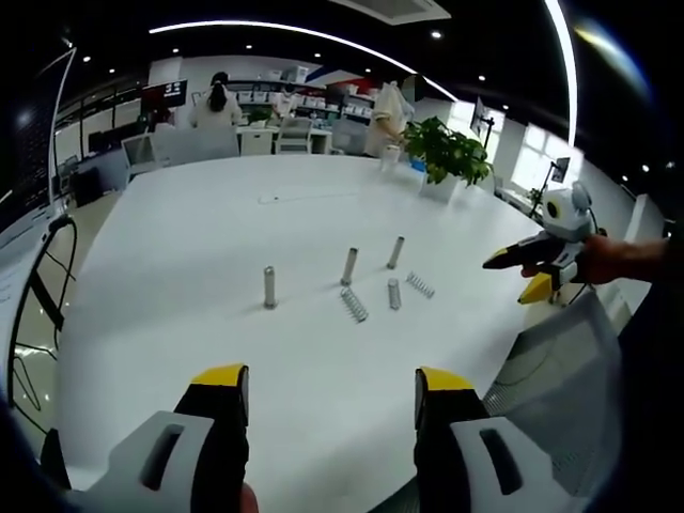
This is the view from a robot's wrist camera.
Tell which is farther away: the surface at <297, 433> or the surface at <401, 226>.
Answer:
the surface at <401, 226>
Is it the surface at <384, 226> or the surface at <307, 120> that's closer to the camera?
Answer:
the surface at <384, 226>
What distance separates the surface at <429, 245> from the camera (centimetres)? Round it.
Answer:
approximately 48 centimetres
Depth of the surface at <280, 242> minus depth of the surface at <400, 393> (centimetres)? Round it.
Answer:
approximately 19 centimetres
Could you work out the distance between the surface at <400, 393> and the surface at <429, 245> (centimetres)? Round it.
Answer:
approximately 36 centimetres
